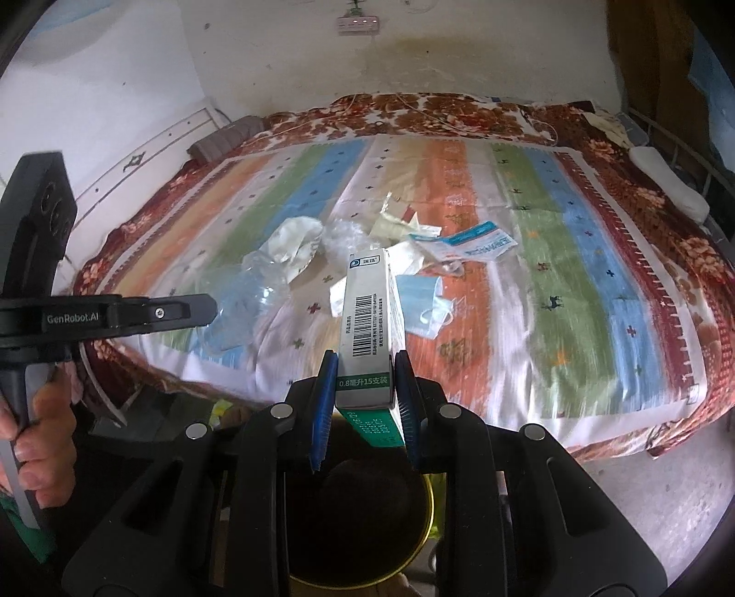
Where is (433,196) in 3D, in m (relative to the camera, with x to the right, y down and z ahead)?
(0.143, -0.196, 0.555)

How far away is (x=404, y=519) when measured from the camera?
38.9cm

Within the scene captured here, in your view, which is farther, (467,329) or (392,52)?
(392,52)

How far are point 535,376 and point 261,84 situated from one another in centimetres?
161.7

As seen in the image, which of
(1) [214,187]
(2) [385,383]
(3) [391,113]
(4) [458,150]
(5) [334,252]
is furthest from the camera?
(3) [391,113]

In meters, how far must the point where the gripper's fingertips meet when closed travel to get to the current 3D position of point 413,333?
0.219

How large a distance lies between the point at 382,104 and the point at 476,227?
90.6cm

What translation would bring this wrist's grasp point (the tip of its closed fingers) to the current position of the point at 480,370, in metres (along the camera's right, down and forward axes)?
(0.132, 0.055, 0.167)

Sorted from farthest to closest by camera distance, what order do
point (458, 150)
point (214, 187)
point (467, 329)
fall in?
point (214, 187) > point (458, 150) > point (467, 329)

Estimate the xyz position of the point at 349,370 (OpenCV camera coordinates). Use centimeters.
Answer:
(-0.6, 3.4, 11.8)

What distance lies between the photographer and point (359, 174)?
2.203ft

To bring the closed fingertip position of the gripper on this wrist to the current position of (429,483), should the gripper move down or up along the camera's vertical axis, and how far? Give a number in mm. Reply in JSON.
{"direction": "down", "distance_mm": 183}

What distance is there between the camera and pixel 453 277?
0.399m

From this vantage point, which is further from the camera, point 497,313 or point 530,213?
point 530,213

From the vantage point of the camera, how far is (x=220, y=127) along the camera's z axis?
50.29 inches

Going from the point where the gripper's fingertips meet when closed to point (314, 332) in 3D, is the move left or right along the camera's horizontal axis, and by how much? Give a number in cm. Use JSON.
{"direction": "left", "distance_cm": 6.6}

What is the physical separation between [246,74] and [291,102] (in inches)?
12.87

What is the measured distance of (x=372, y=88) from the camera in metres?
1.045

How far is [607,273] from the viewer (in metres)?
0.337

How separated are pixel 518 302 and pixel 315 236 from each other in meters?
0.304

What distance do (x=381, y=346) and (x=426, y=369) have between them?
0.207 meters

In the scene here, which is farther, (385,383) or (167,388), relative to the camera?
(167,388)

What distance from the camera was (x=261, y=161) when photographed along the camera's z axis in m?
0.903

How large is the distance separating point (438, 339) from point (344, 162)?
2.005 ft

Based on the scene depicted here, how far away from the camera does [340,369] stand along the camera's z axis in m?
0.119

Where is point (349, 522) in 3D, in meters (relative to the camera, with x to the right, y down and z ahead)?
(-0.029, 0.440, 0.400)

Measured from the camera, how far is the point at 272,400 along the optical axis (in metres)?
0.354
